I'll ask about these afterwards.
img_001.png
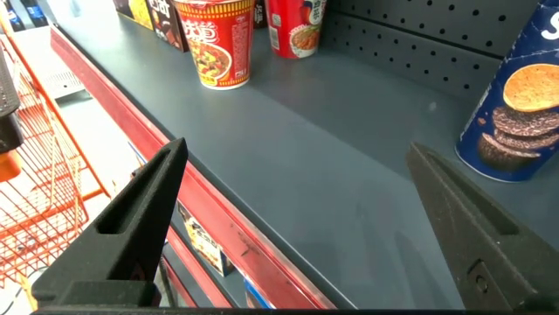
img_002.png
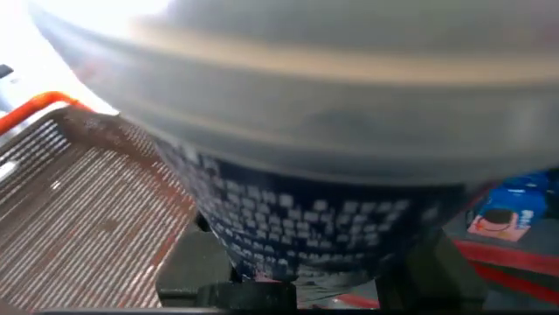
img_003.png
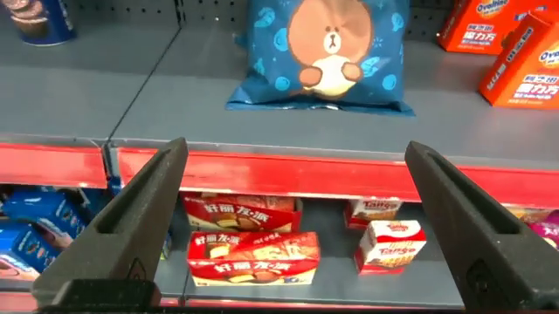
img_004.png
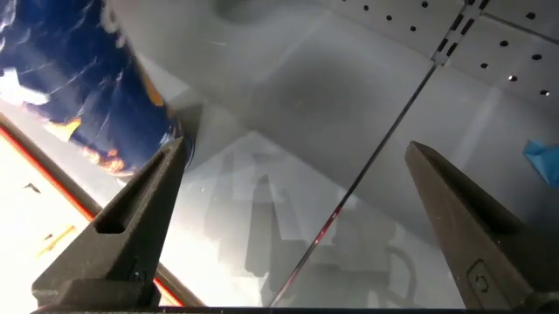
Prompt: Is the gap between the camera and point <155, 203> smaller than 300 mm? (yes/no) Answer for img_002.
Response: no

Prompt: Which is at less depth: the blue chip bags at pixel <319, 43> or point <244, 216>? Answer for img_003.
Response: The blue chip bags at pixel <319, 43> is closer.

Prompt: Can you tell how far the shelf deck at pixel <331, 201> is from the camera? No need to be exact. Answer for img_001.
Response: 257 mm.

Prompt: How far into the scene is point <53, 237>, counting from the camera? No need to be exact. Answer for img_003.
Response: Looks like 562 mm.

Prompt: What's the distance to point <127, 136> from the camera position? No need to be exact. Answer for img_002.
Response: I'd estimate 552 mm.

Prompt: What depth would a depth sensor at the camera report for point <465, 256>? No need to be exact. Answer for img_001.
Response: Depth: 83 mm.

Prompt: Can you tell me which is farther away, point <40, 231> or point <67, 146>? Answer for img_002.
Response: Point <67, 146> is deeper.

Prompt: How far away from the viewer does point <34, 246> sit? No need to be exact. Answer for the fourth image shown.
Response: Depth: 218 mm.

